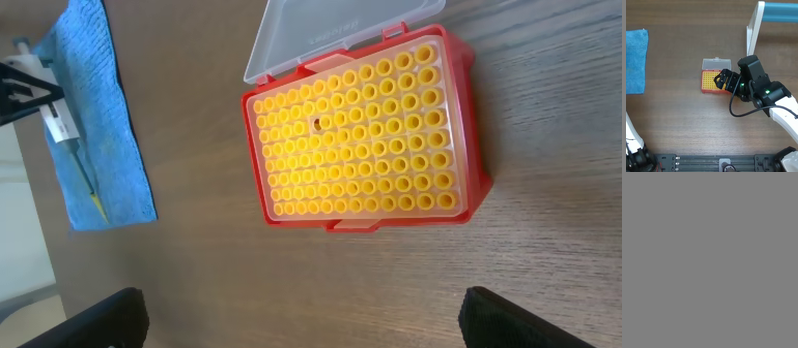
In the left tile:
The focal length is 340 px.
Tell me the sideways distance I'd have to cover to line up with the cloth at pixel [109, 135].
Left: 26.3 centimetres

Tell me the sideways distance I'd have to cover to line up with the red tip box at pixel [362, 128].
Right: 2.7 centimetres

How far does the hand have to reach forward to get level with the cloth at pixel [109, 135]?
34.7 centimetres

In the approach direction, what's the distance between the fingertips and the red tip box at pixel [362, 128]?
8.6 centimetres

